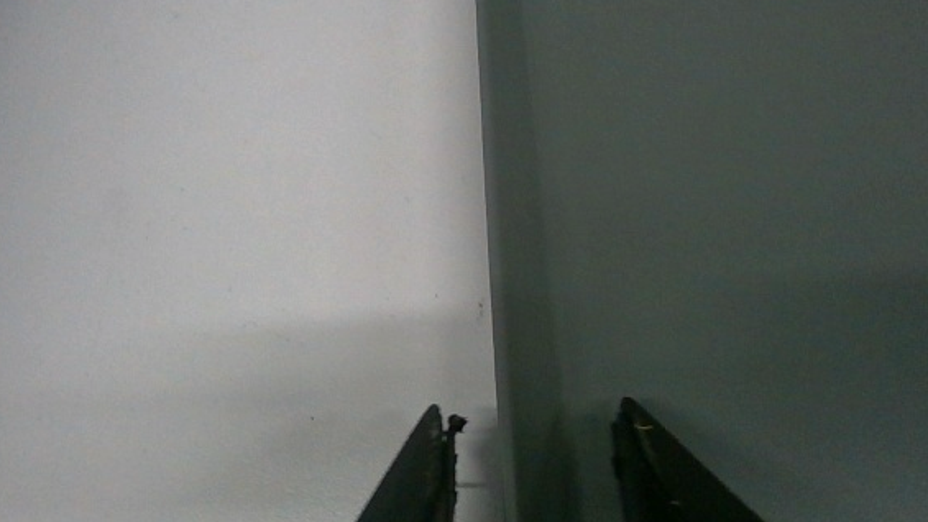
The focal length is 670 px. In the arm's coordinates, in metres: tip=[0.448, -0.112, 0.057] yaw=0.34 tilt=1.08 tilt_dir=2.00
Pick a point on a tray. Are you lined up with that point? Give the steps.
Tray: pixel (749, 197)
Where the gripper would land if it went straight down: (522, 423)
Offset right in the picture ≈ 0.043 m
Offset up in the picture ≈ 0.040 m
Picture right, in the arm's axes = (cos(yaw), sin(yaw)) = (cos(0.34), sin(0.34)) = (0.943, 0.333)
Picture up, in the arm's axes = (-sin(yaw), cos(yaw)) = (-0.333, 0.943)
Move = offset right × picture right + offset up × picture up = 0.043 × (0.943, 0.333) + 0.040 × (-0.333, 0.943) = (0.027, 0.052) m
New position = tip + move = (0.448, -0.112) + (0.027, 0.052) = (0.475, -0.060) m
Distance to move = √(0.027² + 0.052²) = 0.059 m
Lined up (within 0.02 m)? 0.059 ≥ 0.02, so no
